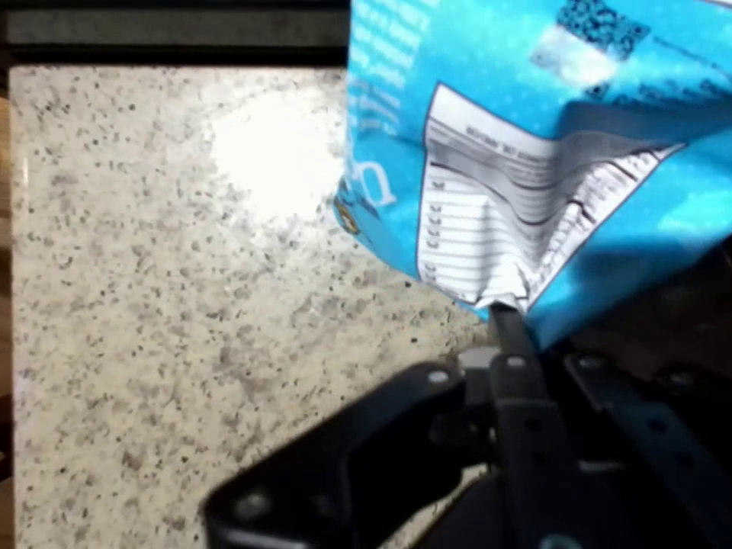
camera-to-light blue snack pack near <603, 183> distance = 0.126 metres
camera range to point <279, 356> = 0.231 metres
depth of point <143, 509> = 0.246 metres
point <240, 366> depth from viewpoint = 0.234 metres
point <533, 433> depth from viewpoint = 0.093 metres
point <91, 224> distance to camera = 0.243 metres
